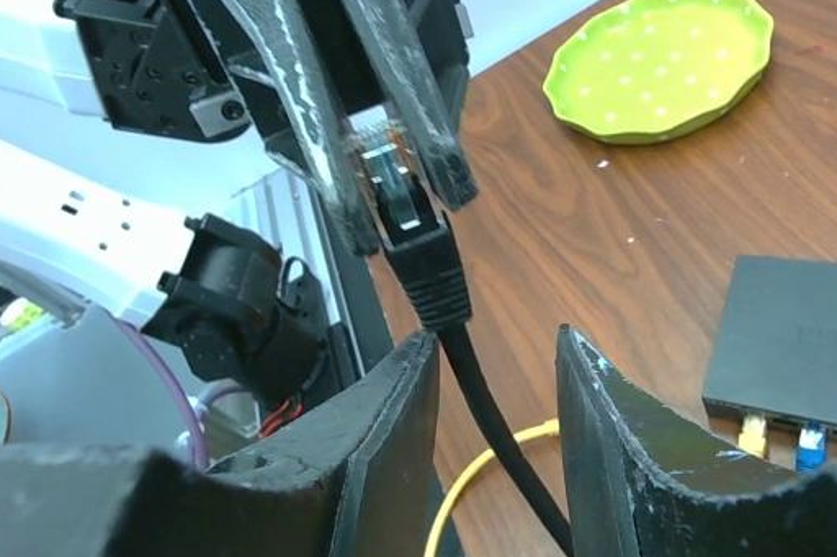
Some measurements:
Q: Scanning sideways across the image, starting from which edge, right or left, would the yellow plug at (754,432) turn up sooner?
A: right
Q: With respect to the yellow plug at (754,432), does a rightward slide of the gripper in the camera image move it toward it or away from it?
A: toward it
